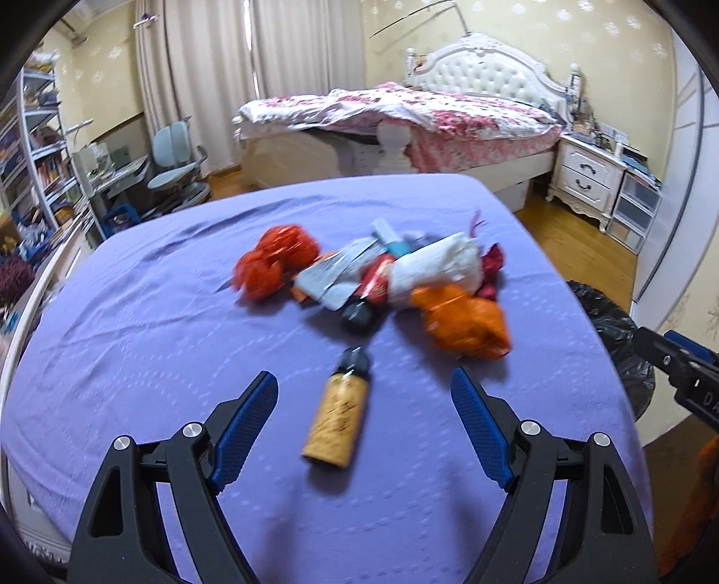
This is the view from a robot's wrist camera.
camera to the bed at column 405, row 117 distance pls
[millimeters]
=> 561 mm from the camera.
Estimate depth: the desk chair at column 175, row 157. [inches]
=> Close to 67.0 in.
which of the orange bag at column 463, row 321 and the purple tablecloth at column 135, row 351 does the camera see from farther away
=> Farther: the purple tablecloth
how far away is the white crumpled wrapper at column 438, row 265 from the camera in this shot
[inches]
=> Looks like 6.1 in.
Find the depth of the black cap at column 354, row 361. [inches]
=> Maybe 6.0 in.
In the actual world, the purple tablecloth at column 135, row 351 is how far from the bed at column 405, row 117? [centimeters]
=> My estimate is 70.0 cm.
